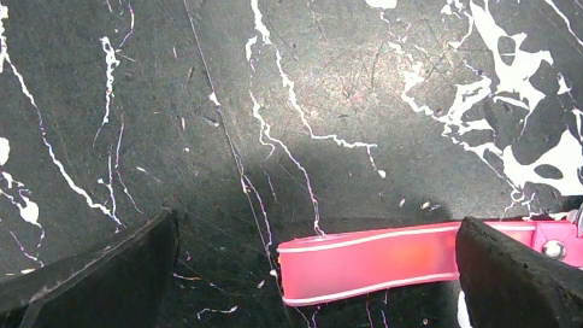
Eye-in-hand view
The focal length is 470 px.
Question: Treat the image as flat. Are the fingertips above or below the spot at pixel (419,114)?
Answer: Below

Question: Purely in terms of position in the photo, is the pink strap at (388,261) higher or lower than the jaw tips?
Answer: Lower

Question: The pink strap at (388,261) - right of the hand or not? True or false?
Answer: True

